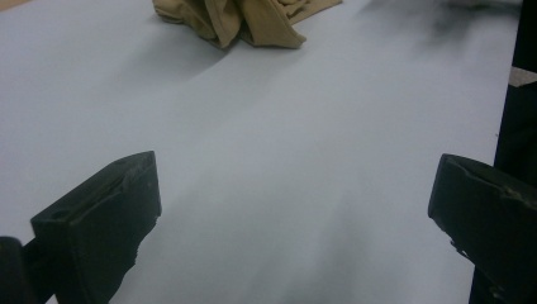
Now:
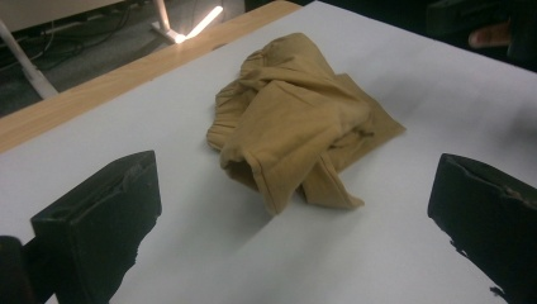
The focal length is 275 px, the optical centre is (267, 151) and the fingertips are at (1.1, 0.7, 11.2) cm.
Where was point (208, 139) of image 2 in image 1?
[156, 7]
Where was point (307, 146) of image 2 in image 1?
out of view
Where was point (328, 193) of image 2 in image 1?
[272, 28]
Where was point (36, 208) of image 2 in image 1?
out of view
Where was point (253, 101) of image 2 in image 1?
out of view
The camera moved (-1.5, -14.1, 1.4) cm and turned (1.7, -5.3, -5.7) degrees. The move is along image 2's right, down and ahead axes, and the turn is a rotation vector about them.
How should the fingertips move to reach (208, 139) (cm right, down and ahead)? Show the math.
Same point in image 1: (156, 7)
Lens distortion: small
Corrected for the turn = (156, 7) rotated by (-1.7, 5.3, 5.7) degrees = (200, 13)
Parallax in y = 13 − 139 = -126 px
Pixels from centre = 13 − 151 = -138 px
Depth = (focal length × move down − pixels from centre × move ahead) / parallax = (275 × (-14.1) − (-138) × 1.4) / (-126) = (-3877.5 − (-193.2)) / (-126) = -3684.3 / (-126) = 29.2 cm
Right of the camera = (x − centre x) × depth / focal length = (208 − 267) × 29.2 / 275 = -6.3 cm
Down from the camera = (y − centre y) × depth / focal length = (139 − 151) × 29.2 / 275 = -1.3 cm
From the fingertips = (right, down, depth) − fingertips = (-6.3, -1.3, 29.2) − (1.1, 0.7, 11.2) = (-7.4, -2.0, 18.0) cm
Between the fingers? no
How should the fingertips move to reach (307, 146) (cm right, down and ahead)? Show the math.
Same point in image 1: out of view, so can't triangulate
Estimated depth ≈ 17.6 cm
Right of the camera = (x − centre x) × depth / focal length = (307 − 267) × 17.6 / 275 = 2.6 cm
Down from the camera = (y − centre y) × depth / focal length = (146 − 151) × 17.6 / 275 = -0.3 cm
From the fingertips = (right, down, depth) − fingertips = (2.6, -0.3, 17.6) − (1.1, 0.7, 11.2) = (1.5, -1.0, 6.4) cm
Between the fingers? no
